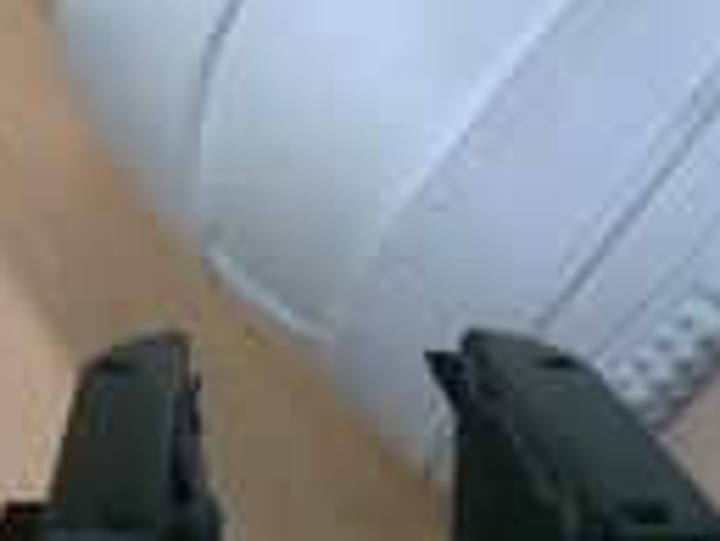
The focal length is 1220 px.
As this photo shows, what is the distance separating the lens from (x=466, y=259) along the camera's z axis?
140mm

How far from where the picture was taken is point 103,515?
73 mm

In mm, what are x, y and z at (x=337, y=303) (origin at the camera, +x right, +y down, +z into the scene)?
(-3, 4, 150)

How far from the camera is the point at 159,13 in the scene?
6.10 inches

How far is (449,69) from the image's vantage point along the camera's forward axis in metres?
0.142

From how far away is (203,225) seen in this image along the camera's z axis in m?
0.161

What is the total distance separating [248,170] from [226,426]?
6.8 centimetres

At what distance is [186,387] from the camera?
9.5 cm

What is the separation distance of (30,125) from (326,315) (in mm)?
97

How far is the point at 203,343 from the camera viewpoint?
211 millimetres

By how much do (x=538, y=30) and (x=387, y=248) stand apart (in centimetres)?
2.9

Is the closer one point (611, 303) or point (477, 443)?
point (477, 443)

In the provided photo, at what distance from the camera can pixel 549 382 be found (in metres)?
0.093

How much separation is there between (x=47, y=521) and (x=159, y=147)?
95mm

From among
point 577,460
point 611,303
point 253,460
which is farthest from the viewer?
point 253,460

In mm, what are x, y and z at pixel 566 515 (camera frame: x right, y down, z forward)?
(13, 15, 76)

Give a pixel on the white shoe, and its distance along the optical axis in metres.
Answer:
[605,13], 0.139 metres
